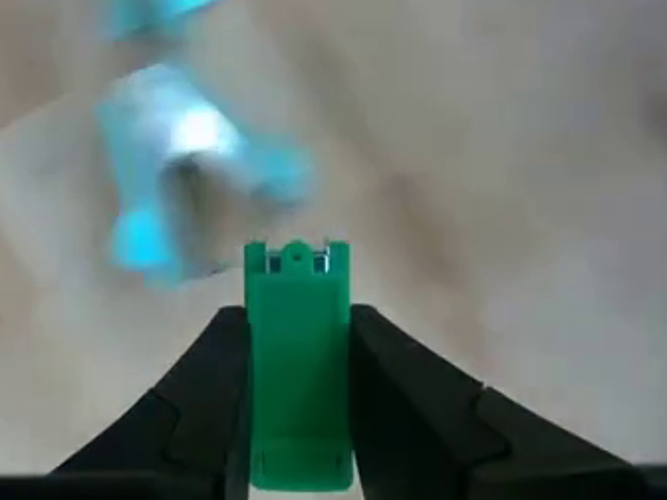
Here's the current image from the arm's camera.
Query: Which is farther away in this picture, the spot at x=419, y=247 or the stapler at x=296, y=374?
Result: The spot at x=419, y=247
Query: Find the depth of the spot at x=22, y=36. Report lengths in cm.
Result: 16.7 cm
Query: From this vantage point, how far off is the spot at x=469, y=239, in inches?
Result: 7.0 in
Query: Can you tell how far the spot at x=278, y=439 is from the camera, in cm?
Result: 9.7 cm
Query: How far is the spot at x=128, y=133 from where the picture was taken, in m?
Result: 0.167 m
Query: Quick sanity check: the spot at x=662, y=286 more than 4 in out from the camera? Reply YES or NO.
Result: YES
